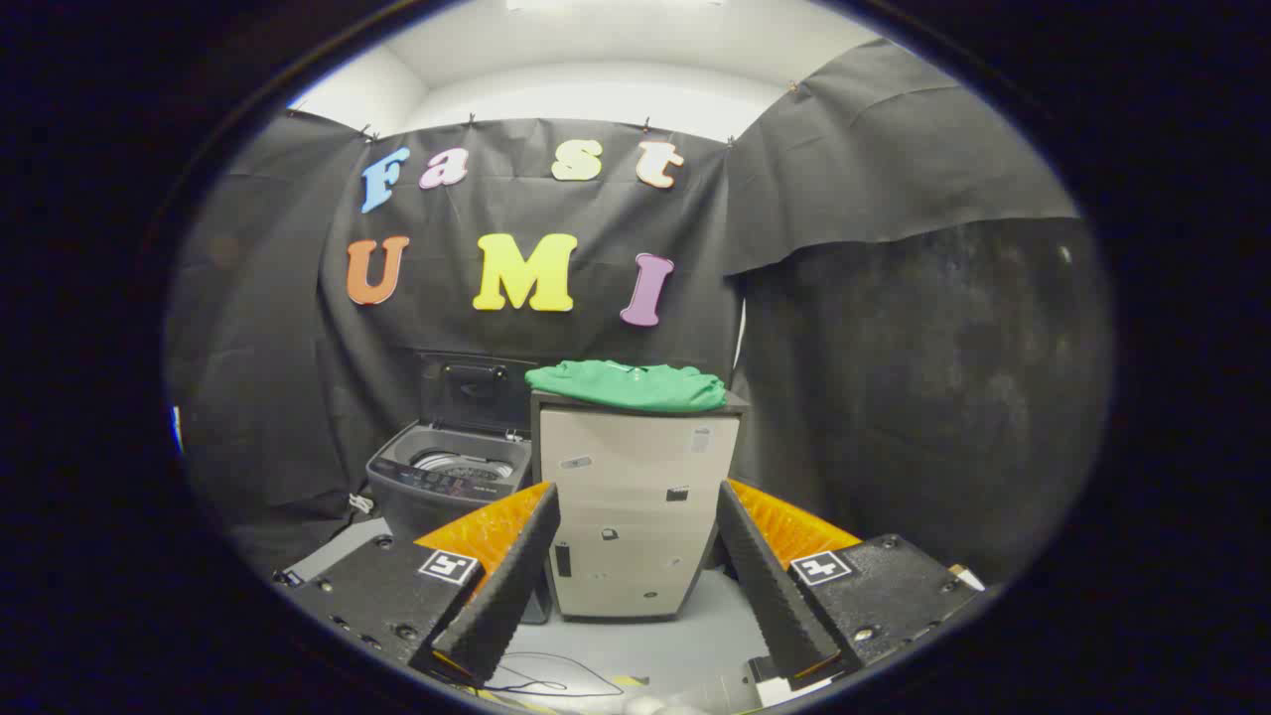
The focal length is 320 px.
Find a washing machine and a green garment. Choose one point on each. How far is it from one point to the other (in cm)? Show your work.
Washing machine: at (448, 468), depth ≈ 70.1 cm
Green garment: at (655, 388), depth ≈ 56.7 cm
Gap across the image ≈ 61.8 cm
Depth gap = 70.1 - 56.7 = 13.4 cm
Straight-line distance = √(gap across the image² + depth gap²) = √(61.8² + 13.4²) = 63.2 cm
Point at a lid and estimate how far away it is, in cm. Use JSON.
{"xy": [452, 385], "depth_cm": 79.9}
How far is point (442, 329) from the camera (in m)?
1.017
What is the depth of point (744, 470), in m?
1.075
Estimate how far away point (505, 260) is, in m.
1.027
